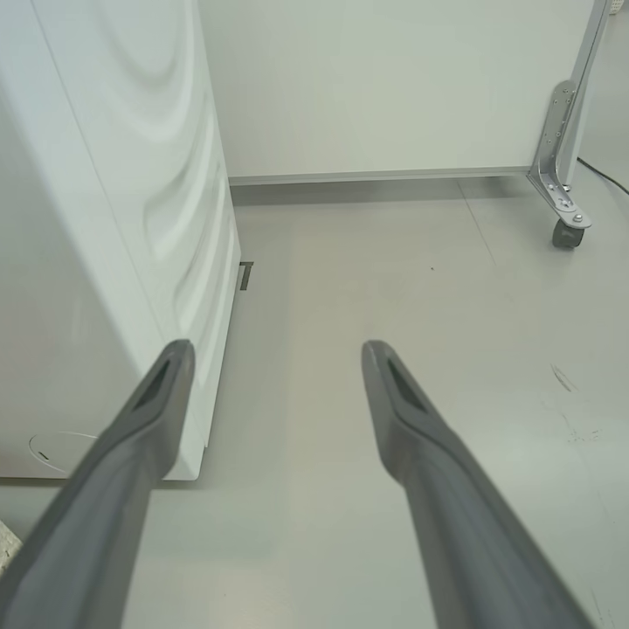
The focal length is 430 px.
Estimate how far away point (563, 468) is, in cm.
45.8
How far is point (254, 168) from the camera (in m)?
0.83
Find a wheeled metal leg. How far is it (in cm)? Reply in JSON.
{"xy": [573, 221], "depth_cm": 69.3}
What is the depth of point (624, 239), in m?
0.73
